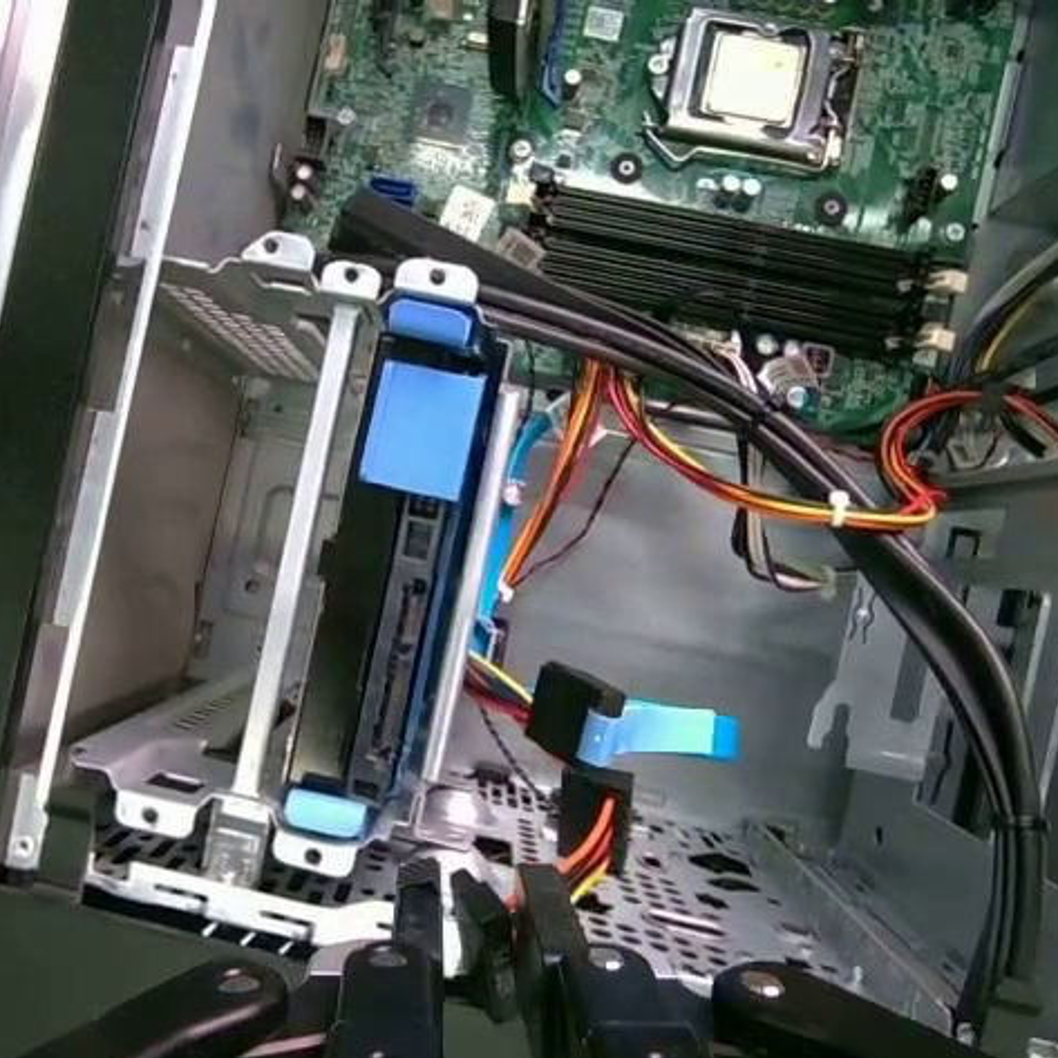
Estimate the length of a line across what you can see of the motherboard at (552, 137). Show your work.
Real size: about 24.3 cm
Opposite edges: (313, 86), (969, 228)
Size in pixels = sqrt((969 - 313)^2 + (228 - 86)^2) = 671 px
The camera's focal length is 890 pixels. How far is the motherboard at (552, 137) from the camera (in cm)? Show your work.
Distance from the camera = focal length * real size / size in pixels = 890 * 24.3 / 671 = 32.2 cm
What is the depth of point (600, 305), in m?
0.259
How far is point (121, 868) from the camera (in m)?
0.182
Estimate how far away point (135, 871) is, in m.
0.177
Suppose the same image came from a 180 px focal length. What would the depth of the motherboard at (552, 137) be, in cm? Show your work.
Distance from the camera = focal length * real size / size in pixels = 180 * 24.3 / 671 = 6.5 cm
